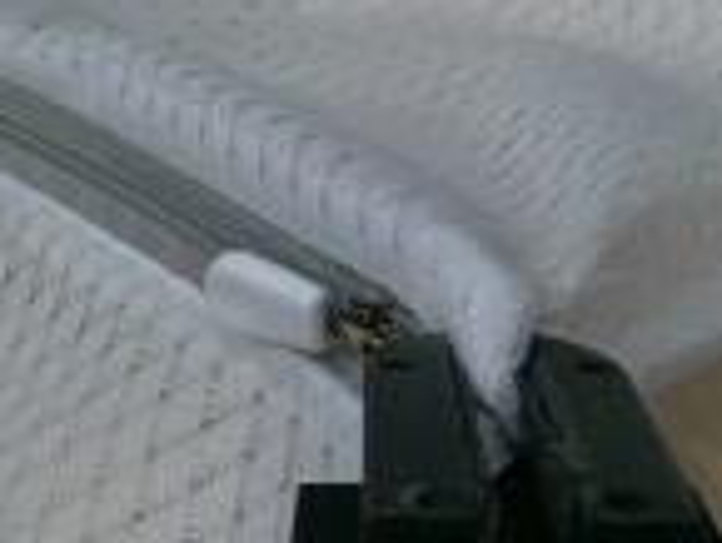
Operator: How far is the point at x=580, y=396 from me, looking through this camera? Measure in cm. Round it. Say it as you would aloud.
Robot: Nine centimetres
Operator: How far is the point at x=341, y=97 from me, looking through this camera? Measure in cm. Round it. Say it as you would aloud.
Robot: Nineteen centimetres
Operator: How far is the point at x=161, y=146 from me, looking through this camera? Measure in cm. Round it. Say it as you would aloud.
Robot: Seventeen centimetres
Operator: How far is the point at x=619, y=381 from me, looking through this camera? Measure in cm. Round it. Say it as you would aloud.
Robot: Nine centimetres
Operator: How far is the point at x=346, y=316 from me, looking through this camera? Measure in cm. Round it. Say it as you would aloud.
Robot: Fourteen centimetres
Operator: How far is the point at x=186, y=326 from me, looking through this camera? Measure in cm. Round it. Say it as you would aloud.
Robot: Sixteen centimetres
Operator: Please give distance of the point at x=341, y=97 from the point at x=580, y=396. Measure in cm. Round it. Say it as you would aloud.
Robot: Eleven centimetres
